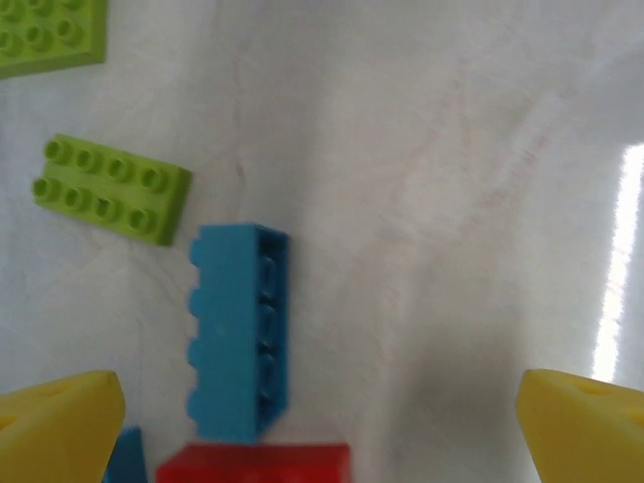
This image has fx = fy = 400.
In camera coordinates, the flat green plate at (51, 35) has a depth of 0.171m.
The small blue brick at (127, 458) lies at a distance from the flat green plate at (51, 35) of about 0.179m.
Seen from the camera, the small blue brick at (127, 458) lies at a depth of 0.146m.
Comparing the longer blue brick at (242, 331) with the green brick at (111, 188), the nearer to the camera is the longer blue brick.
Between the red brick at (254, 464) and the green brick at (111, 188), the distance is 0.115m.
Between the red brick at (254, 464) and the spot at pixel (48, 415), the one lying at greater depth is the red brick at (254, 464).
